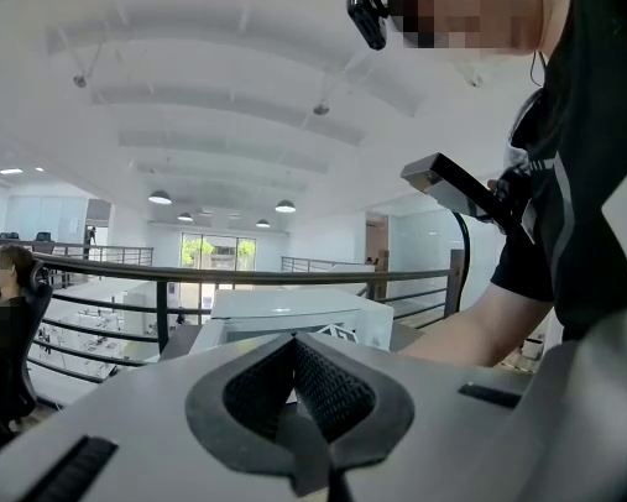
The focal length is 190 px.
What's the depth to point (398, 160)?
3.12 m

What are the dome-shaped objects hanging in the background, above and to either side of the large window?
They are pendant lights.

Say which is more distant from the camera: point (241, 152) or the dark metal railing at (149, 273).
Point (241, 152)

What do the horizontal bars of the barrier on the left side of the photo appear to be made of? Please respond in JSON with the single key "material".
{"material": "metal"}

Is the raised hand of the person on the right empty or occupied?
The raised hand is occupied, as it is holding a rectangular object.

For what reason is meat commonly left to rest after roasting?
Meat is rested so that it retains more of its juices when it is carved.

